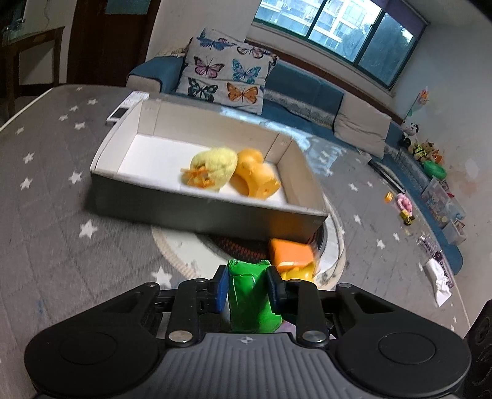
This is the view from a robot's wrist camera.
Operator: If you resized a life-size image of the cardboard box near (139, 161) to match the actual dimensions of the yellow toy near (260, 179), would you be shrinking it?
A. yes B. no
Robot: A. yes
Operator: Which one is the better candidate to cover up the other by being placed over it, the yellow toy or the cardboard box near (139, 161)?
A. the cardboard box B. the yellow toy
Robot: A. the cardboard box
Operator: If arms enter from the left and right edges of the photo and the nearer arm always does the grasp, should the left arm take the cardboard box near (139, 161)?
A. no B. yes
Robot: B. yes
